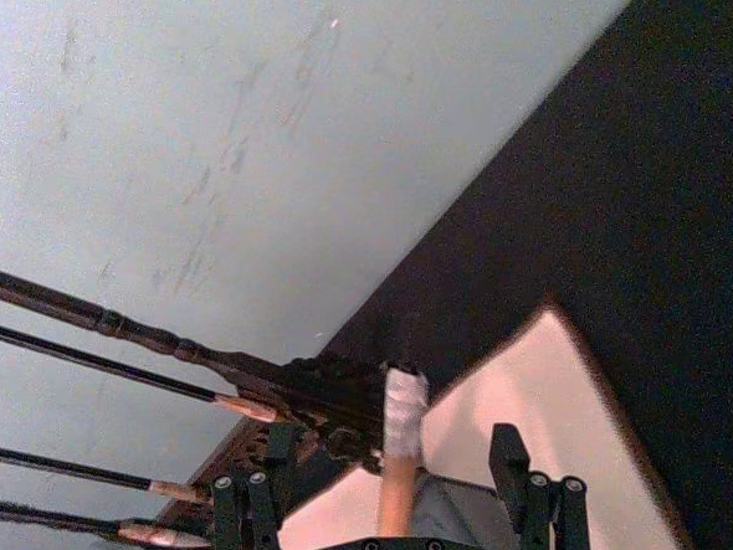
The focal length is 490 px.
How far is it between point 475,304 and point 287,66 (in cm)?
20.5

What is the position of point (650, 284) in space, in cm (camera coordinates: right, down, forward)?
(13.5, 0.5, 23.0)

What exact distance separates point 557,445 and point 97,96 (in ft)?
1.164

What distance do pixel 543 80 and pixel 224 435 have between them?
20.89 inches

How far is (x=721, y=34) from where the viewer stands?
0.249 m

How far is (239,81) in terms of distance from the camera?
1.091 ft

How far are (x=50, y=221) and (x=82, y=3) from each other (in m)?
0.174

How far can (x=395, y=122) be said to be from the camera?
0.362 metres

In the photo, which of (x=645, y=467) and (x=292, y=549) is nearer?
(x=645, y=467)

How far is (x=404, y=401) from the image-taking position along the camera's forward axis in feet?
0.570

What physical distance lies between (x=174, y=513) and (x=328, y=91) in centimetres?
34.9

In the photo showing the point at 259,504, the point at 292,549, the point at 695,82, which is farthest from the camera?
the point at 292,549

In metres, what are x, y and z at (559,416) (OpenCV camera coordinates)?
(0.097, 0.071, 0.242)

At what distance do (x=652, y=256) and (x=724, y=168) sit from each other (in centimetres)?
4.9

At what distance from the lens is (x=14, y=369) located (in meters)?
0.501

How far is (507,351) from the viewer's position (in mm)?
288

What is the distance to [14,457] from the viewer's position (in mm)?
304

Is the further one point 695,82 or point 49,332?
point 49,332

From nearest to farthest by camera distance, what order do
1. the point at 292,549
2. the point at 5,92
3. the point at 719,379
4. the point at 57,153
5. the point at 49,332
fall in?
the point at 719,379, the point at 5,92, the point at 57,153, the point at 292,549, the point at 49,332

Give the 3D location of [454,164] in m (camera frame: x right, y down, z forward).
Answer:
(0.070, -0.088, 0.390)

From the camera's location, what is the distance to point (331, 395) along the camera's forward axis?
1.000 ft

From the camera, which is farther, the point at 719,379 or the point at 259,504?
the point at 719,379

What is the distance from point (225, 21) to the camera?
30.8 cm
